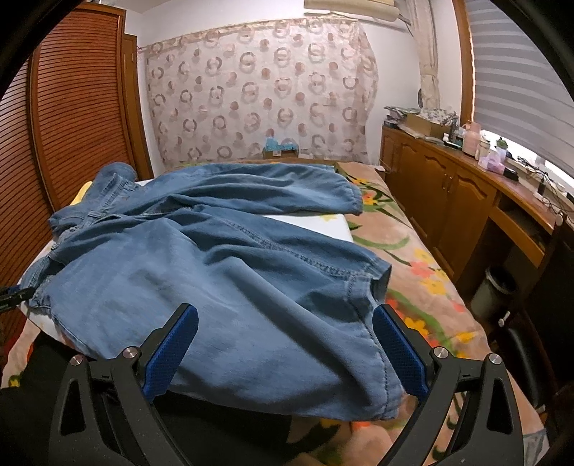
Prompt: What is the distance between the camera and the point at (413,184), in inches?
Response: 56.4

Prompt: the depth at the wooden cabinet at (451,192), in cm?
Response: 101.8

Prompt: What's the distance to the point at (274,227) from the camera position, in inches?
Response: 9.5

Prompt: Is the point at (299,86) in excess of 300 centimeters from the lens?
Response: no

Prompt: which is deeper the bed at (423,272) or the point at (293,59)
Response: point at (293,59)

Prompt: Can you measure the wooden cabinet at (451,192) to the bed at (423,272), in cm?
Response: 85.9

